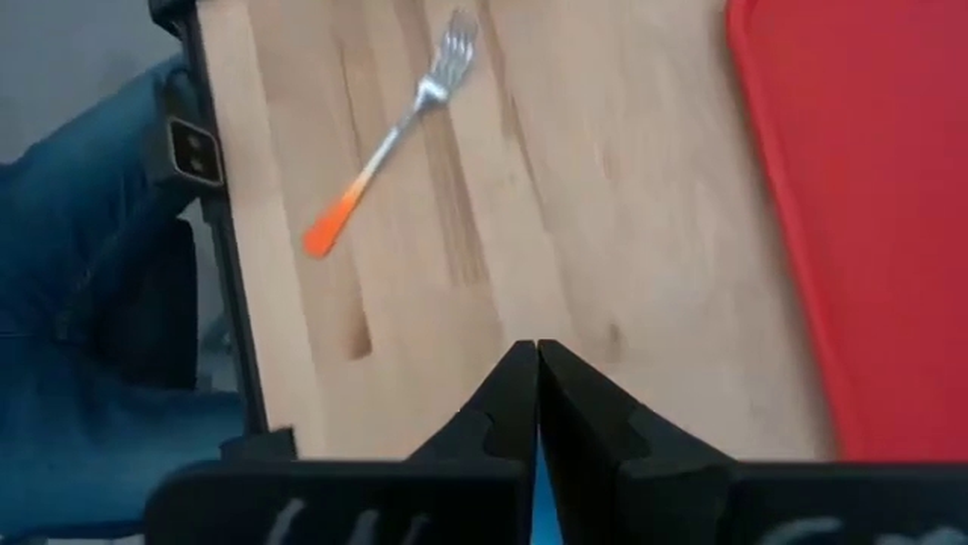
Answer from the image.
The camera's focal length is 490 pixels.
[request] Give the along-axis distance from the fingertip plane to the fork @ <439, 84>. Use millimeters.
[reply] 289mm.
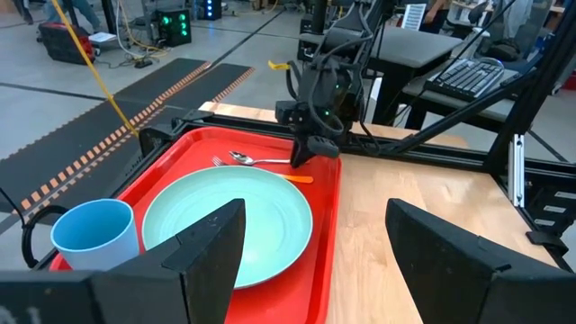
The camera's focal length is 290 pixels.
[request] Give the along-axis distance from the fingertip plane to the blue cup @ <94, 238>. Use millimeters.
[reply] 203mm.
